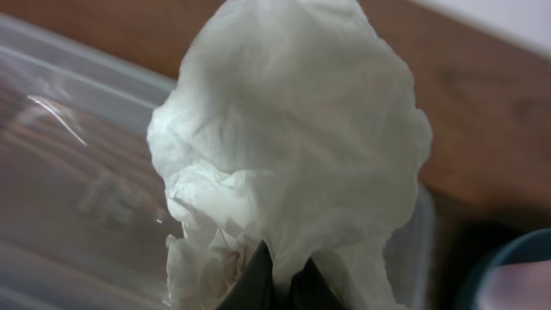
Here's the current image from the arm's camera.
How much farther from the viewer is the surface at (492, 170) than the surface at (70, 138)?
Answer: Roughly 5.1 cm.
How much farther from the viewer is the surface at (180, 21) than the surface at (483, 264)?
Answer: Roughly 5.7 cm.
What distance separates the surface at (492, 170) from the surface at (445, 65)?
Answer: Around 12.7 cm, point to point.
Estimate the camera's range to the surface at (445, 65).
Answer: 31.8 cm or so.
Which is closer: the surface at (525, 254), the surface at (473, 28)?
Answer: It's the surface at (525, 254).
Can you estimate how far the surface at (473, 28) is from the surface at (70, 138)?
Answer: About 45.6 cm apart.
